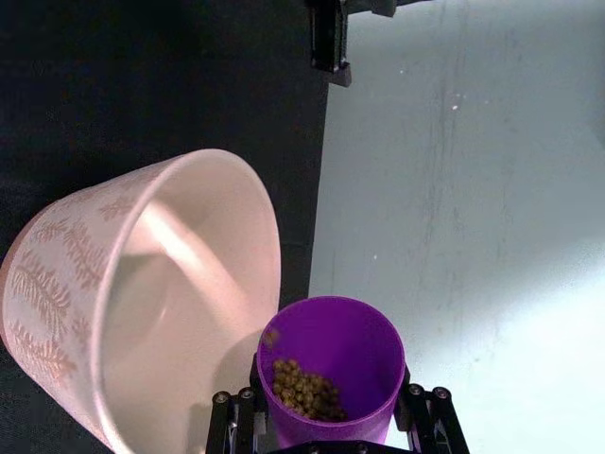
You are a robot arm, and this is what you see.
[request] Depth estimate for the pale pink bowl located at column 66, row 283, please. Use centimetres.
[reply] 12.0 centimetres
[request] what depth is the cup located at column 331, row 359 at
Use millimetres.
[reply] 169 millimetres
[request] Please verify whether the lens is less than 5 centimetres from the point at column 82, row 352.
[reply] no
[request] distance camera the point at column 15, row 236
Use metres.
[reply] 0.158 metres
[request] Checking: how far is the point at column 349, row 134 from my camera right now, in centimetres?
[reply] 84.0 centimetres
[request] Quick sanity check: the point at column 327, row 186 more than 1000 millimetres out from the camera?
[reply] no
